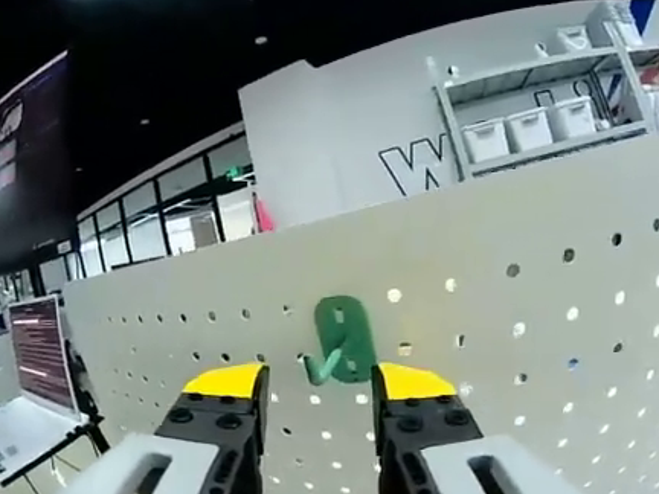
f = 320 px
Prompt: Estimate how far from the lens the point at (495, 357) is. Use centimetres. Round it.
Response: 12

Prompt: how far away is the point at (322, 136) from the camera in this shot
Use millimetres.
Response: 2566

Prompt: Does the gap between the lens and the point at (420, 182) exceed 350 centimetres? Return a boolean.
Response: False

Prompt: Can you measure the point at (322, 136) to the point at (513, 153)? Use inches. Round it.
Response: 60

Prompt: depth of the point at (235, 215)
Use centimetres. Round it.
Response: 374

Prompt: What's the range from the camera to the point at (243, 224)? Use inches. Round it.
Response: 147

